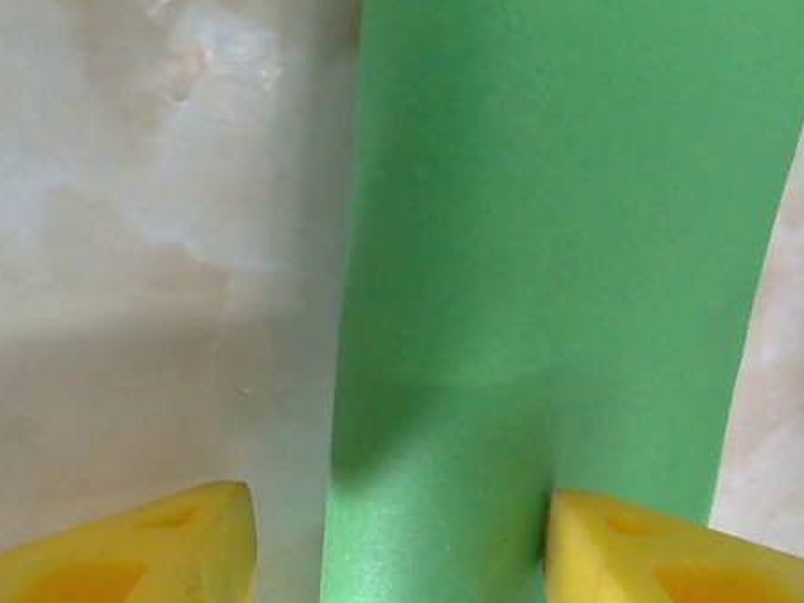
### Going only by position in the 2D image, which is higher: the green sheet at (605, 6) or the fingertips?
the green sheet at (605, 6)

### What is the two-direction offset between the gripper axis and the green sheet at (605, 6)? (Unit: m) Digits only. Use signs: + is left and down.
-0.024, -0.063

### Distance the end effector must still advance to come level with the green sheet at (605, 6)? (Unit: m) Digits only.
0.018

